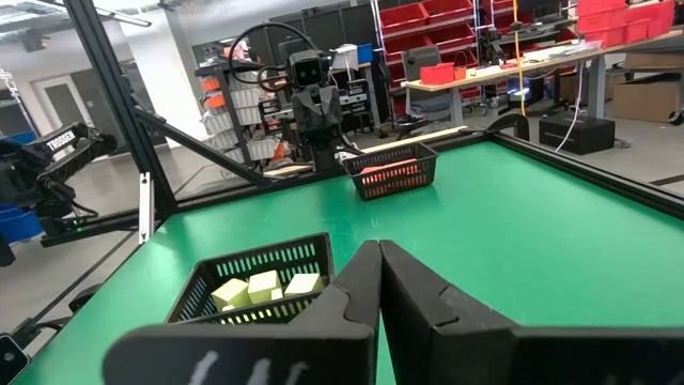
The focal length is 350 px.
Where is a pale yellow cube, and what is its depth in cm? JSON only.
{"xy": [264, 282], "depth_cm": 35.8}
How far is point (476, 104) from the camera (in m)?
4.84
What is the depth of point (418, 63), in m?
3.67
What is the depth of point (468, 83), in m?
2.44
